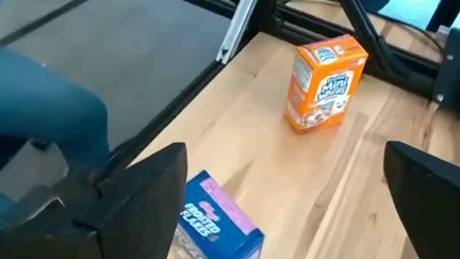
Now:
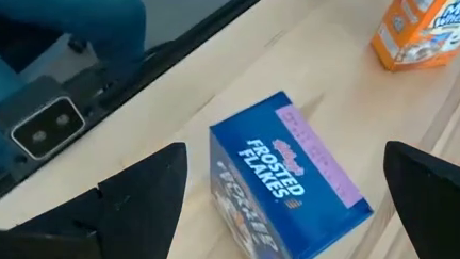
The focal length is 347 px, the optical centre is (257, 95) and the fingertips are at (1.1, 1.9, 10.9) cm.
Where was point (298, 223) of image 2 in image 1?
[217, 250]
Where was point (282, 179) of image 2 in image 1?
[206, 225]
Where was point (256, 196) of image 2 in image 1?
[192, 239]
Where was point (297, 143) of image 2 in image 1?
[214, 201]
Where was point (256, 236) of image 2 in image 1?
out of view
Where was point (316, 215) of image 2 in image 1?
[228, 243]
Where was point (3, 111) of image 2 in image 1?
[8, 217]
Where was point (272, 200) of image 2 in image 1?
[201, 239]
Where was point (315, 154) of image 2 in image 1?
[226, 206]
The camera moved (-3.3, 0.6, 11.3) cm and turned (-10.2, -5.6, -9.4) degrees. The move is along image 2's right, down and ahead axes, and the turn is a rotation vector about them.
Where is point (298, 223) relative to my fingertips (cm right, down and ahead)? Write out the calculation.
In image 1: (217, 250)
Lens distortion: small
With the camera's turn undone = (217, 250) rotated by (10.2, 5.6, 9.4) degrees = (234, 175)
Shift in x = 234 − 298 = -64 px
Pixels from centre = 234 − 257 = -23 px
Depth = (focal length × move right − pixels from centre × move ahead) ÷ shift = (347 × (-3.3) − (-23) × 11.3) ÷ (-64) = (-1145.1 − (-259.9)) ÷ (-64) = -885.2 ÷ (-64) = 13.8 cm
Right of the camera = (x − centre x) × depth ÷ focal length = (298 − 257) × 13.8 ÷ 347 = 1.6 cm
Down from the camera = (y − centre y) × depth ÷ focal length = (223 − 95) × 13.8 ÷ 347 = 5.1 cm
From the fingertips = (right, down, depth) − fingertips = (1.6, 5.1, 13.8) − (1.1, 1.9, 10.9) = (0.5, 3.2, 2.9) cm
Is that point where the fingertips would close? no
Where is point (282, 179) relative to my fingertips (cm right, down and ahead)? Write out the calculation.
In image 1: (206, 225)
Lens distortion: small
With the camera's turn undone = (206, 225) rotated by (10.2, 5.6, 9.4) degrees = (227, 151)
Shift in x = 227 − 282 = -55 px
Pixels from centre = 227 − 257 = -30 px
Depth = (focal length × move right − pixels from centre × move ahead) ÷ shift = (347 × (-3.3) − (-30) × 11.3) ÷ (-55) = (-1145.1 − (-339)) ÷ (-55) = -806.1 ÷ (-55) = 14.7 cm
Right of the camera = (x − centre x) × depth ÷ focal length = (282 − 257) × 14.7 ÷ 347 = 1.1 cm
Down from the camera = (y − centre y) × depth ÷ focal length = (179 − 95) × 14.7 ÷ 347 = 3.6 cm
From the fingertips = (right, down, depth) − fingertips = (1.1, 3.6, 14.7) − (1.1, 1.9, 10.9) = (0.0, 1.7, 3.8) cm
Is that point where the fingertips would close? no
